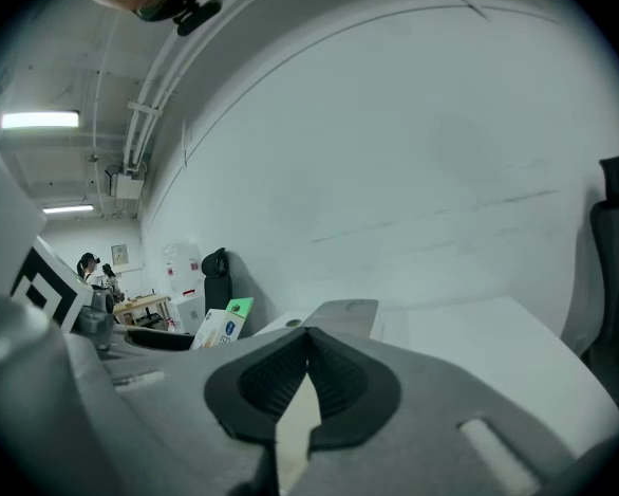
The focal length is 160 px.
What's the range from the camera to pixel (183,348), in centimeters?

Depth: 14.5 centimeters.

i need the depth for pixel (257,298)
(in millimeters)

Close to 891 millimeters.

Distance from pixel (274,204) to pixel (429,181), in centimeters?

~64.9 centimeters

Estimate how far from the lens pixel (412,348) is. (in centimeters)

Around 31.6 centimeters.

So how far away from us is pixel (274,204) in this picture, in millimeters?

748 millimeters from the camera.

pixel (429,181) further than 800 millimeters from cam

no

